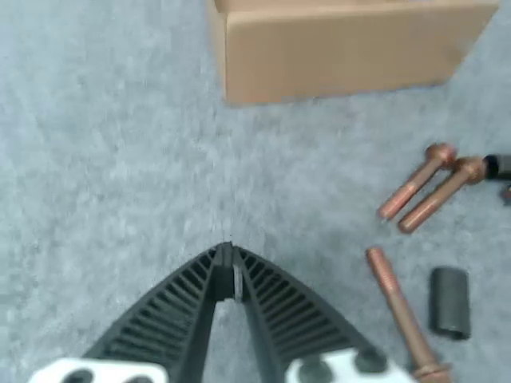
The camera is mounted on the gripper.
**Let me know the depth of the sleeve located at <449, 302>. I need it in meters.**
0.187 m

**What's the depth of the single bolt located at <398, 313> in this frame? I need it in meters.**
0.189 m

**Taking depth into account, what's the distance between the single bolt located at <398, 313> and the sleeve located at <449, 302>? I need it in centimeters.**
2.7 cm

